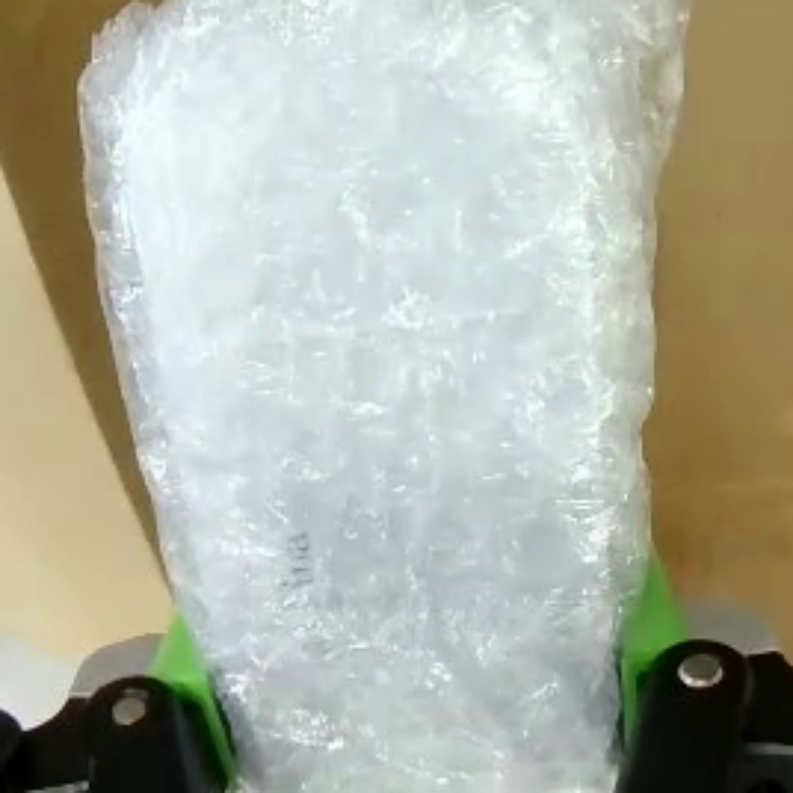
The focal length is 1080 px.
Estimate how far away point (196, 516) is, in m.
0.109
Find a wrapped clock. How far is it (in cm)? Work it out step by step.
Location: (395, 297)
Edges: (117, 353), (653, 362)
Apparent span = √((653 - 117)² + (362 - 353)²) = 536 px
Real span ≈ 5.4 cm
Distance = focal length · real span / apparent span = 1080 · 5.4 / 536 = 10.9 cm
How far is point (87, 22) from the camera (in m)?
0.228
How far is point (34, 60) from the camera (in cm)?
20.6
